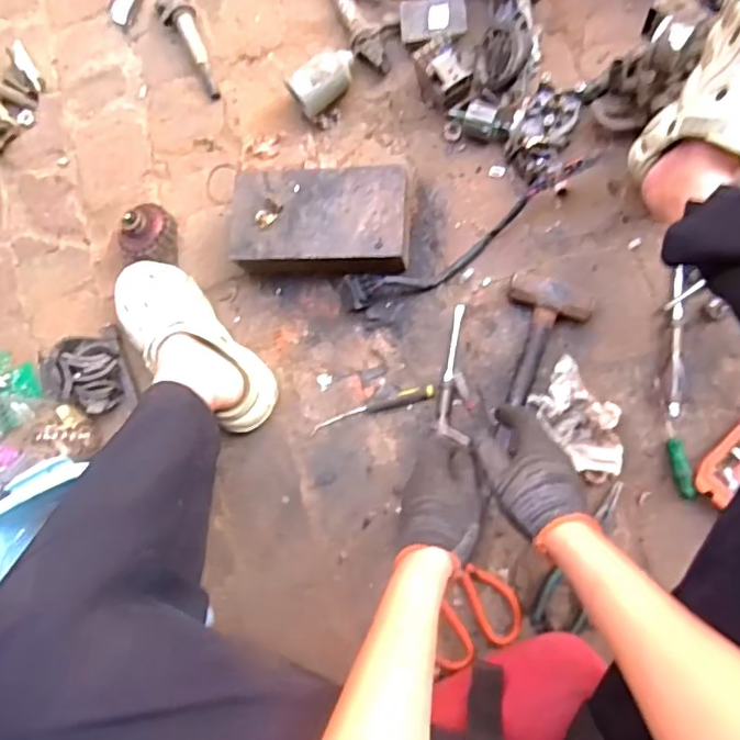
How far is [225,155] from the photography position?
868 millimetres

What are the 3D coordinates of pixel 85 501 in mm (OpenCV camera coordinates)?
(-241, 111, 524)

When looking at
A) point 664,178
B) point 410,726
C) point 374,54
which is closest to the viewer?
point 410,726

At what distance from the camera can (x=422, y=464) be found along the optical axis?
558mm

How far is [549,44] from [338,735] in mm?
810

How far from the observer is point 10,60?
2.976 ft

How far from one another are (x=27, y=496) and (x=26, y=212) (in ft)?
1.446

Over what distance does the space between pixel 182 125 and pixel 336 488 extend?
0.555m

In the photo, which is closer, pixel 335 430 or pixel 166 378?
pixel 166 378

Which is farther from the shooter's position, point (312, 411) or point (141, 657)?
point (312, 411)

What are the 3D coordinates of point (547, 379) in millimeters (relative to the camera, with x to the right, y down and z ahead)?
(217, 11, 759)

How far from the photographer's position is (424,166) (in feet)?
2.661

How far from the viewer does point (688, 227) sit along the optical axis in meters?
0.553

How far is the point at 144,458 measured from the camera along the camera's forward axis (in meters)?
0.579

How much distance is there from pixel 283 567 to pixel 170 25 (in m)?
0.763

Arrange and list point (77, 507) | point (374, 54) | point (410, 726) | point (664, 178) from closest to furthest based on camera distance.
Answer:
point (410, 726) < point (77, 507) < point (664, 178) < point (374, 54)

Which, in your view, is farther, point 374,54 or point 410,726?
point 374,54

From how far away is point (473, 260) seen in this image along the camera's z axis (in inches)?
31.18

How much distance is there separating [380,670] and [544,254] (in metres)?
0.543

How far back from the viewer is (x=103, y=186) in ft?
2.929

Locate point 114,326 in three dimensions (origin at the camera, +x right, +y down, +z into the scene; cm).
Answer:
(-35.5, -6.0, 86.1)

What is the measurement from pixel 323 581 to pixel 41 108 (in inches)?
31.07

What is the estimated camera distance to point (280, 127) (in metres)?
0.853
